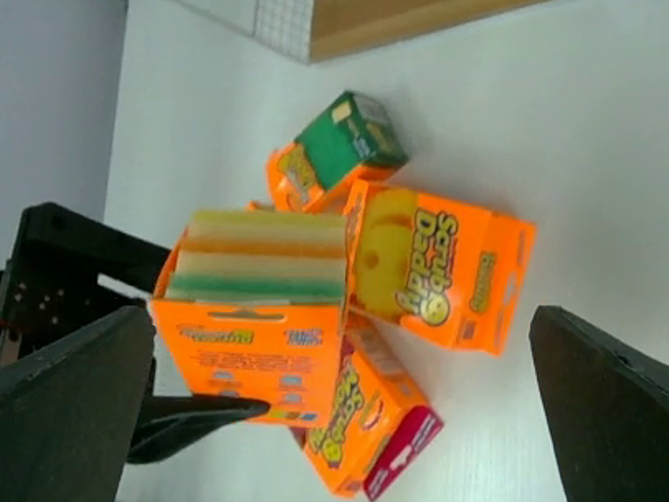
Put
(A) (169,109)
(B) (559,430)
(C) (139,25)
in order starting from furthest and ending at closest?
(C) (139,25), (A) (169,109), (B) (559,430)

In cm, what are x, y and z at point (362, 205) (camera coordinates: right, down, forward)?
(2.3, -3.8, 53.2)

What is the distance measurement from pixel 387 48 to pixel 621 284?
11.85 inches

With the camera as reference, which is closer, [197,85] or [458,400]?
[458,400]

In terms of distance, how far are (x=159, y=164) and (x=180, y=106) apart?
7.8 centimetres

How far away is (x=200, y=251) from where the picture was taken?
0.274 meters

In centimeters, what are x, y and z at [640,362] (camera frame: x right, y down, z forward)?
(5.0, 1.8, 10.4)

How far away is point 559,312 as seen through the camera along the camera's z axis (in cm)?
13.3

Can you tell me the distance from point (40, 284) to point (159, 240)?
49.2 centimetres

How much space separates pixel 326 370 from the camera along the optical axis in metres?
0.294

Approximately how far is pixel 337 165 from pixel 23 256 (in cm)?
28.9

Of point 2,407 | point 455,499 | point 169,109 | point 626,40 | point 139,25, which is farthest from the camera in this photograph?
point 139,25

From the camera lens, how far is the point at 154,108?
33.47 inches

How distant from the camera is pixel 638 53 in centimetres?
43.2

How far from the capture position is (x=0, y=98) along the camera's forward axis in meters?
0.878

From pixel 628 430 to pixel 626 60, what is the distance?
1.333 feet

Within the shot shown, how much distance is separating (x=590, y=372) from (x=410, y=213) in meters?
0.391

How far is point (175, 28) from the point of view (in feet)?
2.750

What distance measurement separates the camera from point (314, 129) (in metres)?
0.572

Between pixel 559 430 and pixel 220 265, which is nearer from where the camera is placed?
pixel 559 430

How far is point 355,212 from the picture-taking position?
21.06 inches

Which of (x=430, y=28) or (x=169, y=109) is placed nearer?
(x=430, y=28)

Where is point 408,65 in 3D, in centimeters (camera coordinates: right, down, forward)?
(6.6, -16.5, 56.7)
